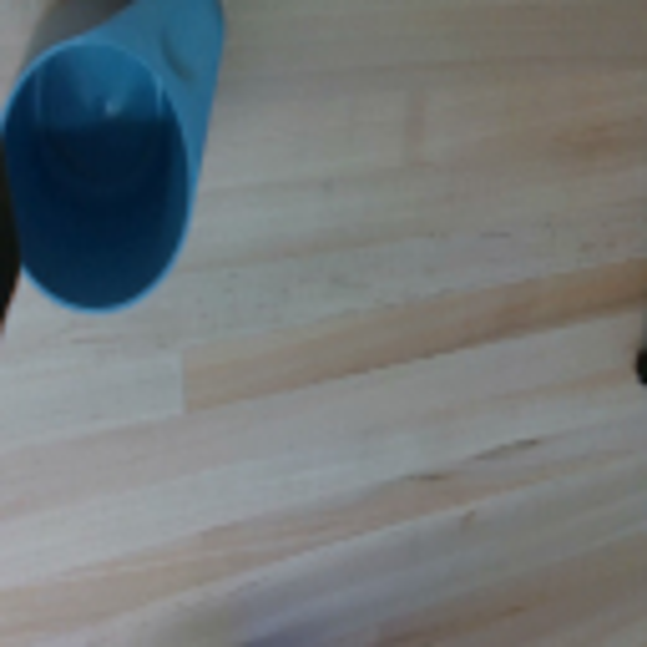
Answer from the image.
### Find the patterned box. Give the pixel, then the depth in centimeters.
I don't see any patterned box in this image.

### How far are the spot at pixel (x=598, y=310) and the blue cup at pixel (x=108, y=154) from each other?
About 35.0 centimetres.

